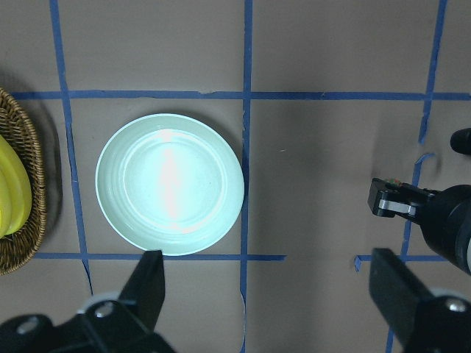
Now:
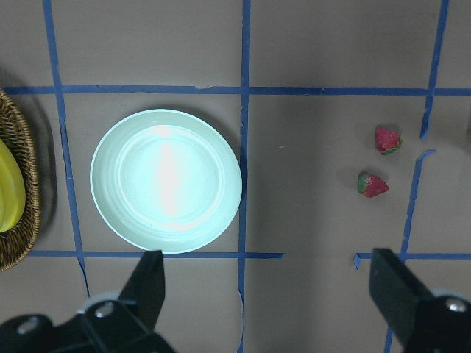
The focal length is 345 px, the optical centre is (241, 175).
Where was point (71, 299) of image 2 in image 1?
[76, 301]
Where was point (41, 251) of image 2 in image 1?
[46, 254]
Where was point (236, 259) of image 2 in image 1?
[238, 262]
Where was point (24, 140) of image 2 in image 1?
[31, 144]
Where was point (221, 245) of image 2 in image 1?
[224, 248]
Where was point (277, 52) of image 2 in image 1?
[278, 58]
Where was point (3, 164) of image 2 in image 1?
[10, 167]
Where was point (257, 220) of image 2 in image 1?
[259, 223]
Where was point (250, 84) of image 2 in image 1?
[252, 89]
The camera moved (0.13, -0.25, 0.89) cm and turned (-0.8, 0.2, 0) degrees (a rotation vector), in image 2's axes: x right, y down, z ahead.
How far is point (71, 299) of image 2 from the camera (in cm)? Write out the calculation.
In image 1: (76, 301)
Lens distortion: small
Corrected for the turn = (76, 301) rotated by (0.8, -0.2, 0) degrees = (75, 296)
Shift in x = 75 - 71 = 4 px, too small to triangulate
Depth by eye ≈ 52.7 cm
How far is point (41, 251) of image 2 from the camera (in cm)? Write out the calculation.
In image 1: (46, 254)
Lens distortion: small
Corrected for the turn = (46, 254) rotated by (0.8, -0.2, 0) degrees = (45, 249)
Shift in x = 45 - 41 = 4 px, too small to triangulate
Depth by eye ≈ 50.4 cm
